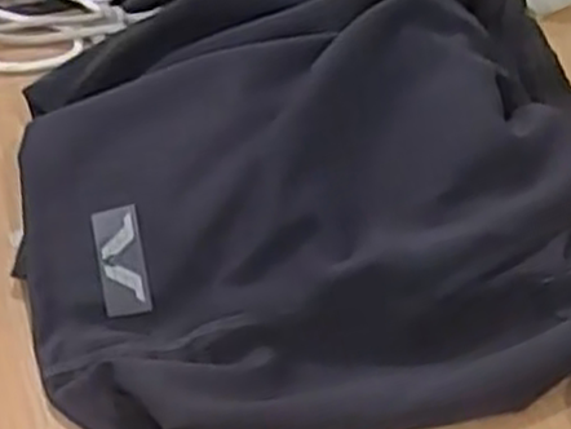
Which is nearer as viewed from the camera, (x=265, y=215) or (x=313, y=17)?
(x=265, y=215)

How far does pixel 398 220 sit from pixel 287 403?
0.118m

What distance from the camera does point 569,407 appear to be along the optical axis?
48.9 cm

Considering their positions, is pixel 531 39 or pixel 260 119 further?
pixel 531 39

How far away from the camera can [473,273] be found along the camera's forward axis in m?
0.498

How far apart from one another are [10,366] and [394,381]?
7.97 inches

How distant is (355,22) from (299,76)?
0.153 ft

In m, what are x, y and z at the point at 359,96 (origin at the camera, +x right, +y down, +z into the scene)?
(0.041, -0.064, 0.519)

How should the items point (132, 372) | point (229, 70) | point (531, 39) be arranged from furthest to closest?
point (531, 39), point (229, 70), point (132, 372)

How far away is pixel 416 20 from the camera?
558mm

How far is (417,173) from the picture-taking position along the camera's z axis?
0.513 m

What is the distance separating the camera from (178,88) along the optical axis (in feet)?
1.737

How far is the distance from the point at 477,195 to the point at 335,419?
0.491ft

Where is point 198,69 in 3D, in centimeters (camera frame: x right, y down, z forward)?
(-4.9, -8.1, 53.8)

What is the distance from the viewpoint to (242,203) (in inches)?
19.67

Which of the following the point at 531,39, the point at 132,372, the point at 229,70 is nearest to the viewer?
the point at 132,372

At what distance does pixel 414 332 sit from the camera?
491 mm

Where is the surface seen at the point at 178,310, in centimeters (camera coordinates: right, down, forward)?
(-5.7, 5.1, 49.7)

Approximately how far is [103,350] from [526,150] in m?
0.260

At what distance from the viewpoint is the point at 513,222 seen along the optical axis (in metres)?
0.511

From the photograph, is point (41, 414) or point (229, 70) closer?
point (41, 414)

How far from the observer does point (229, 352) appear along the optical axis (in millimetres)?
486

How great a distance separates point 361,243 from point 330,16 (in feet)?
0.469
